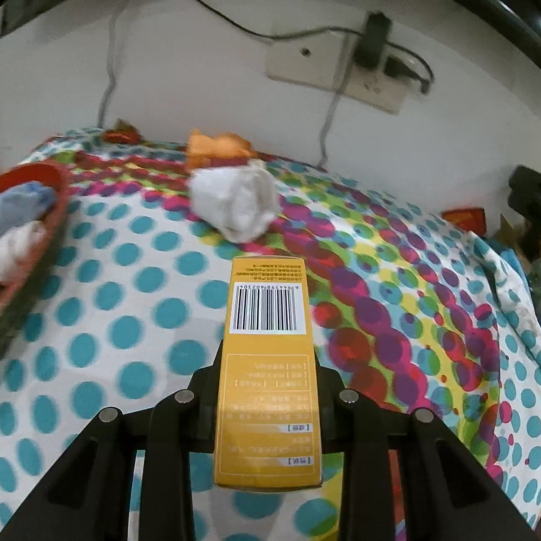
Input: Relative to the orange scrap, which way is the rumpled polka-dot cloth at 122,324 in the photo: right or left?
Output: left
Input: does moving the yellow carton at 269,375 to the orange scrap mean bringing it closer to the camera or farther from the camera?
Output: farther
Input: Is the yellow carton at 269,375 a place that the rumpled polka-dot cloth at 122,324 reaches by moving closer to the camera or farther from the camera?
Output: closer
